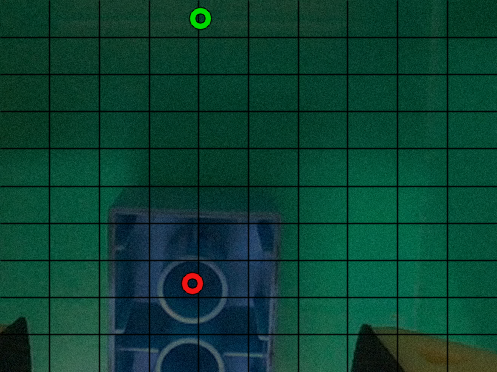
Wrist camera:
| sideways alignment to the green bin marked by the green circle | 0.3 cm to the right |
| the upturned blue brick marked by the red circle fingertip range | 3.2 cm |
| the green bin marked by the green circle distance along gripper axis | 6.7 cm |
